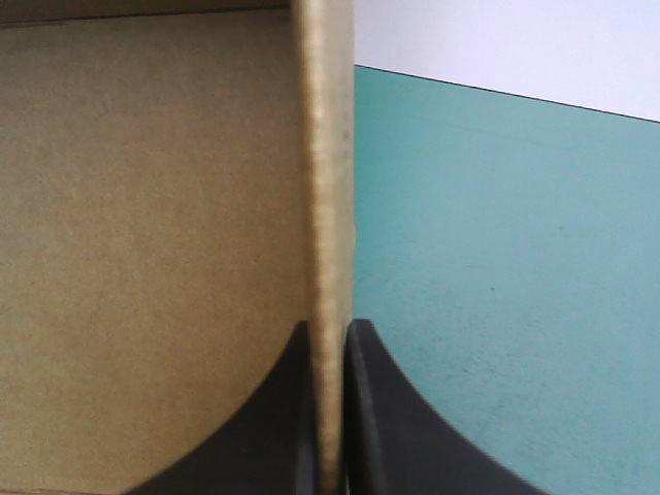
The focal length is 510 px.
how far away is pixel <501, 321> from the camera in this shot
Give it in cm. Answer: 43.9 cm.
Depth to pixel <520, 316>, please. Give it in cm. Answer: 43.9 cm.
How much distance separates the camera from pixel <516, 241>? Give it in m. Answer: 0.467 m.
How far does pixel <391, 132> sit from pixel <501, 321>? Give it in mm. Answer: 217 mm.
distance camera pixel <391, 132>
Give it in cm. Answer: 52.9 cm.
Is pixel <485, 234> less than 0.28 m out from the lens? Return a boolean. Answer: False
